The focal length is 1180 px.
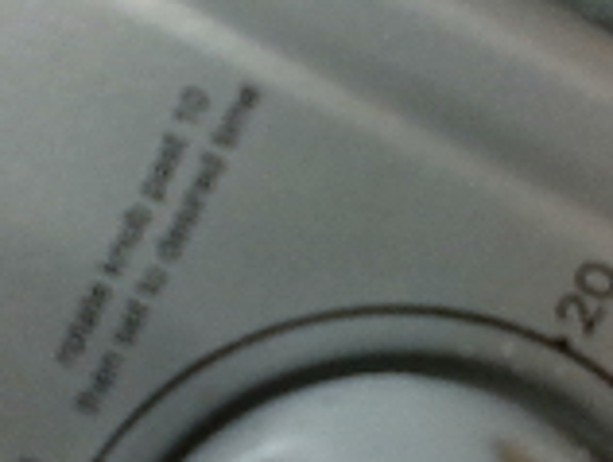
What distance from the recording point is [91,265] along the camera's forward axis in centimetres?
6.8

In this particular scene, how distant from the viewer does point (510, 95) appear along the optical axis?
6.8 centimetres

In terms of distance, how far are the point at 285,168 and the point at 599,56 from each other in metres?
0.020

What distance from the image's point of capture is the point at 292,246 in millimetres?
69

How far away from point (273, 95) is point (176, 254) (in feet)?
0.035

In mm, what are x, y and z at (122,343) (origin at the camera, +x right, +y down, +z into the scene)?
(-11, 7, 69)

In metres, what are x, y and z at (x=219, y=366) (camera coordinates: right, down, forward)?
(-0.005, 0.008, 0.070)

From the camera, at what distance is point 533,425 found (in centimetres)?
7.1

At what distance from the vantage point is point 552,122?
0.225 feet

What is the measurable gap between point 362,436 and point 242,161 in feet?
0.056

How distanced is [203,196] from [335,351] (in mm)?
12

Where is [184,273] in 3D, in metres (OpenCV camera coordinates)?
(-0.007, 0.002, 0.069)

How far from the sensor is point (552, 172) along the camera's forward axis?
0.069 meters

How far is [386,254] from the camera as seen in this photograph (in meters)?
0.069

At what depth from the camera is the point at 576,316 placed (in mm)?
71

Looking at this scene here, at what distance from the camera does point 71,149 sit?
0.067 meters
